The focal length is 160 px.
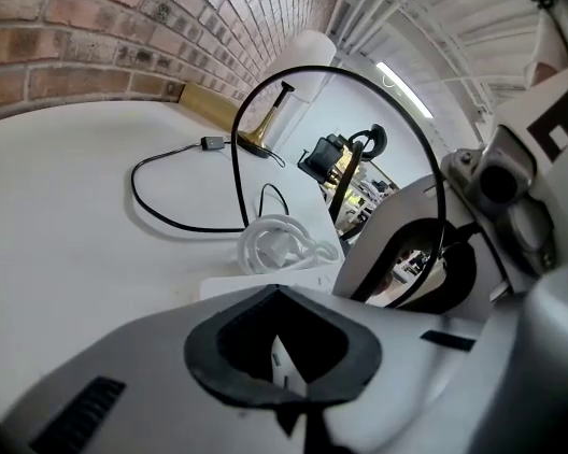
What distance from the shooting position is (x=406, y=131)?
272.3 centimetres

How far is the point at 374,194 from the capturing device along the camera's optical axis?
7.976 feet

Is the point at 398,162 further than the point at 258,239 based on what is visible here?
Yes

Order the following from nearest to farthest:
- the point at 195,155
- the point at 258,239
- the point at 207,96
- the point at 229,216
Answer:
the point at 258,239, the point at 229,216, the point at 195,155, the point at 207,96

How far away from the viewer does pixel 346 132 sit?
3.077m

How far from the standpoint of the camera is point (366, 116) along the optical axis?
2849 mm

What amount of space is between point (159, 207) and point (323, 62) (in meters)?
0.521

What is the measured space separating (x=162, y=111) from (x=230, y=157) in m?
0.241

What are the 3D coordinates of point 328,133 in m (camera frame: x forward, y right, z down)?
(3.106, 0.986, -1.979)

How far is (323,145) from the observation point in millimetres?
2510

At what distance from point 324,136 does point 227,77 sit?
308.2 centimetres

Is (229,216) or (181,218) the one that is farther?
(229,216)

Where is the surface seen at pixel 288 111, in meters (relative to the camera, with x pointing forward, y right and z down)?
(2.878, 0.127, -2.387)

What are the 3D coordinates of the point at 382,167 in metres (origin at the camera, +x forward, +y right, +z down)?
(3.092, 2.146, -1.243)

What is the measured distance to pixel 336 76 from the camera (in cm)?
245.1

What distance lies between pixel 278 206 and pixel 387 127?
3.922 m

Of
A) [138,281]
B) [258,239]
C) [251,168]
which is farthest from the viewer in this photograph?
[251,168]

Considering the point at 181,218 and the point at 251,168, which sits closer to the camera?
the point at 181,218

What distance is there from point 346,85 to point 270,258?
400.2 cm

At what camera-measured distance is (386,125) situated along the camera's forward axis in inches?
109.41

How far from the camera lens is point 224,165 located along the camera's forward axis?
11.04 inches

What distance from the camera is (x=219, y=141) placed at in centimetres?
29.8

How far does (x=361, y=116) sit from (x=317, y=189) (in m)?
3.549
